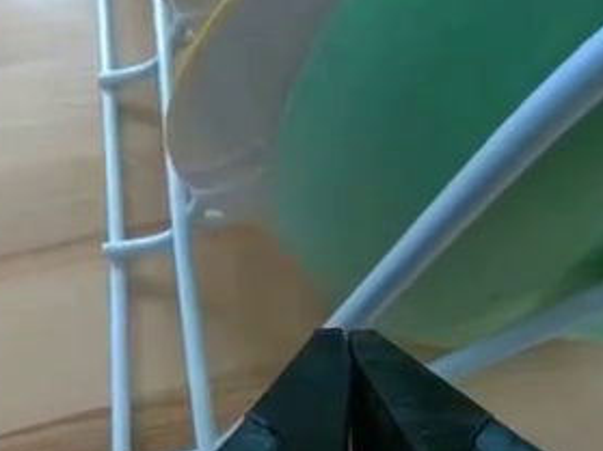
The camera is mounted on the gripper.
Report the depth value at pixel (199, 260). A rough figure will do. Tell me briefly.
24 cm from the camera.
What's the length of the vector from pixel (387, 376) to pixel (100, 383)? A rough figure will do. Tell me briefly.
The distance is about 15 cm.
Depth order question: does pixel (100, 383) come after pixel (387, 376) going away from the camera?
Yes
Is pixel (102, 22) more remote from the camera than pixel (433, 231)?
Yes
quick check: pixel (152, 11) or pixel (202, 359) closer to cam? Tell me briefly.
pixel (202, 359)
